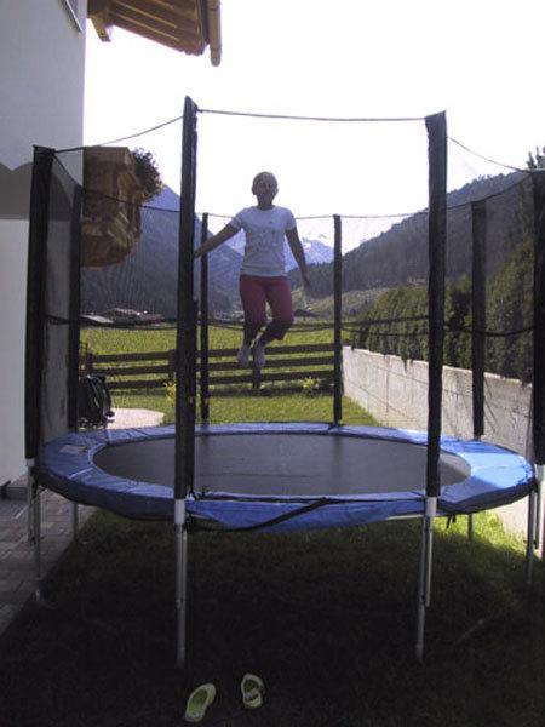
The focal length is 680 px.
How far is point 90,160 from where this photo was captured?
291 centimetres

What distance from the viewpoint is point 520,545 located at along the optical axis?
2758 mm

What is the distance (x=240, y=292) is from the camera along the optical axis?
278 cm

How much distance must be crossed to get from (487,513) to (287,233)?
1.68 metres

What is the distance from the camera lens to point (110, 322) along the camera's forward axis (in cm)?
270

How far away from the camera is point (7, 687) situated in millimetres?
1655

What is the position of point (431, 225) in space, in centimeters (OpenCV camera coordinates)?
(40, -35, 171)

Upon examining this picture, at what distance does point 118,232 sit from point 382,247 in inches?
52.4

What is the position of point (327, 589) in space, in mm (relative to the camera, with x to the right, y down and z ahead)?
(191, 784, 2355)

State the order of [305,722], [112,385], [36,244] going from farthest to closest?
[112,385] → [36,244] → [305,722]

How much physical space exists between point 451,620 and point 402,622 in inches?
5.9

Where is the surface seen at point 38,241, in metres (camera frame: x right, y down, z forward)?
(-0.75, -0.39, 2.17)

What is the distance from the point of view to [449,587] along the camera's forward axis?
2.35 m

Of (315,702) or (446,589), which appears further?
(446,589)

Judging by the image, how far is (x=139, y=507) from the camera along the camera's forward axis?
1881 millimetres

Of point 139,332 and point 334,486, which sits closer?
point 334,486

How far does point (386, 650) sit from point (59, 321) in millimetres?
1611

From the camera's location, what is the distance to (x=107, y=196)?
269 cm

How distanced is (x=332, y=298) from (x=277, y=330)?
0.95 m

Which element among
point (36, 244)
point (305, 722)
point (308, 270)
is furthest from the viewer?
point (308, 270)

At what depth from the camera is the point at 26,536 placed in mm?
2824

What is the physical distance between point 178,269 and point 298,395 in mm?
3588

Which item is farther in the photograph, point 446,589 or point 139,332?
point 139,332
